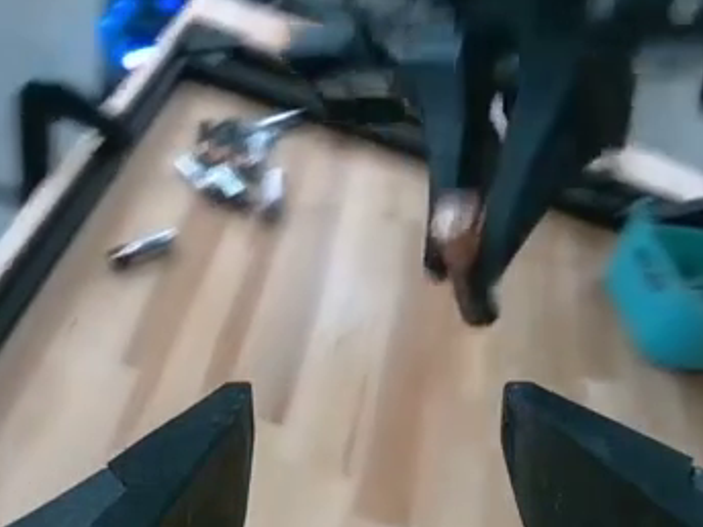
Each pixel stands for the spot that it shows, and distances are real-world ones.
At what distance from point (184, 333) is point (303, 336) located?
0.084 meters

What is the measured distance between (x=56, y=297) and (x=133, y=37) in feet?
5.052

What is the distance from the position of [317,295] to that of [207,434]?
0.426 meters

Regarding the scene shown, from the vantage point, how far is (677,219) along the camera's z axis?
657mm

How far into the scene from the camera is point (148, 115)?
0.575 metres

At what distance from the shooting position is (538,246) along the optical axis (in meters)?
0.631

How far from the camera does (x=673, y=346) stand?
546mm

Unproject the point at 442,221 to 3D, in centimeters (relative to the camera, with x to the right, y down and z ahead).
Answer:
(2.9, -1.3, 21.6)

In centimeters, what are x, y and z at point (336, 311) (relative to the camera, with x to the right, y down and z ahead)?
(-1.2, 3.7, 50.1)

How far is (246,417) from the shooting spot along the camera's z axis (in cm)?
9.5

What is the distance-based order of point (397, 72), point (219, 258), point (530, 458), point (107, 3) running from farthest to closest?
point (107, 3) → point (219, 258) → point (397, 72) → point (530, 458)

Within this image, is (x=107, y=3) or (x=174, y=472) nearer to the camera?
(x=174, y=472)

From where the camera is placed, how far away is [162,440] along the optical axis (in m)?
0.079

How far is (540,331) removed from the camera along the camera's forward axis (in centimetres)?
55.3

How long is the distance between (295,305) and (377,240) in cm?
11.1

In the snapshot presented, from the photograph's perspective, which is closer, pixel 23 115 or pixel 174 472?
pixel 174 472

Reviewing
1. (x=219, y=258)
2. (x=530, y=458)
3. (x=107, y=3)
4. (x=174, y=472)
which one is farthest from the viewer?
(x=107, y=3)

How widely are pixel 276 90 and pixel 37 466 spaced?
41.4cm

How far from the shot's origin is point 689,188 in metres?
0.766

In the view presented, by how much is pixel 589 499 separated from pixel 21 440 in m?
0.365

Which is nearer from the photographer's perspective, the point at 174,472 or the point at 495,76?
the point at 174,472

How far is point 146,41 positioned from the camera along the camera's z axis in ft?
5.877

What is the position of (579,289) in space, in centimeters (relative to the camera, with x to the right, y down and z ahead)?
(20.6, 2.4, 60.6)
